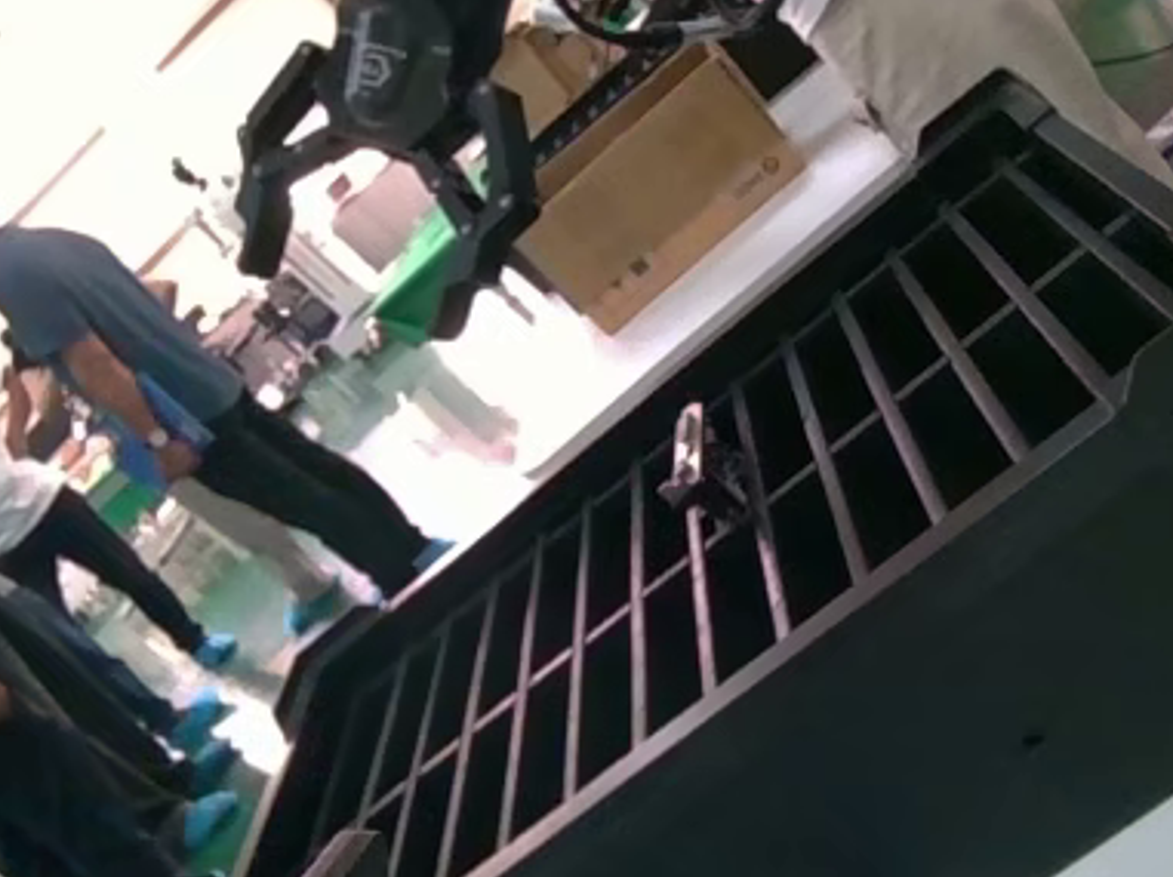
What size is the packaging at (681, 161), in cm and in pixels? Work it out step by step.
True size ≈ 31.1 cm
Opposite edges: (547, 278), (756, 96)
Size in the image = sqrt((756 - 547)^2 + (278 - 96)^2) = 277 px
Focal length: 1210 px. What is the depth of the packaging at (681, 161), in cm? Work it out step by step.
Distance = focal length * true size / size in the image = 1210 * 31.1 / 277 = 135.9 cm
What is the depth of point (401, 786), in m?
0.61
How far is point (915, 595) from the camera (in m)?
0.39
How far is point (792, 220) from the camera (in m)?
1.29
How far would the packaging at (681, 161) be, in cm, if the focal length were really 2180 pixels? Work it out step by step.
Distance = focal length * true size / size in the image = 2180 * 31.1 / 277 = 244.8 cm
